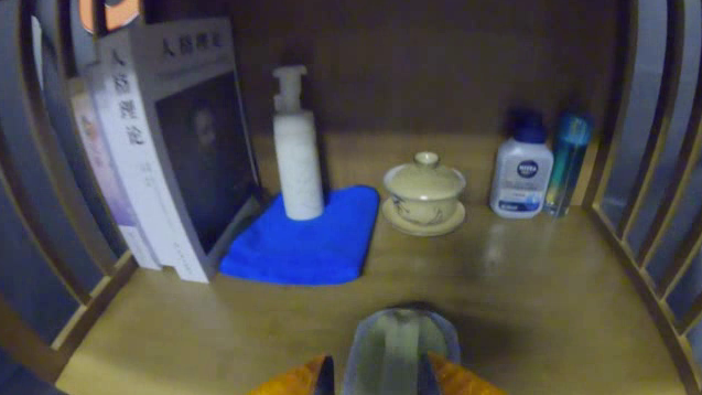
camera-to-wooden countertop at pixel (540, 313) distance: 24 centimetres
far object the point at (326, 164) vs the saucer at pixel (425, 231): The point at (326, 164)
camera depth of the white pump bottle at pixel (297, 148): 36 centimetres
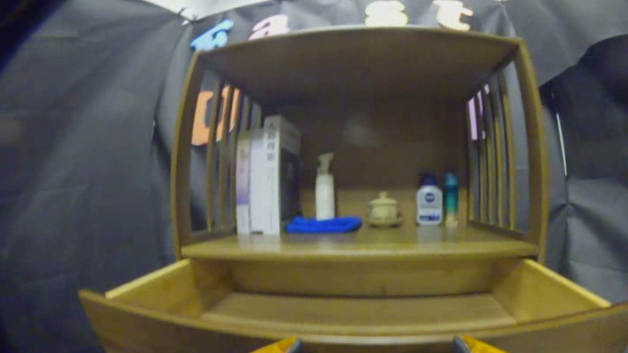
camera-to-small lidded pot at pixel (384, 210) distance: 60 centimetres
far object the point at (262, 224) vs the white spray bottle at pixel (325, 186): The white spray bottle at pixel (325, 186)
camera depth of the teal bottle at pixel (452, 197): 62 centimetres
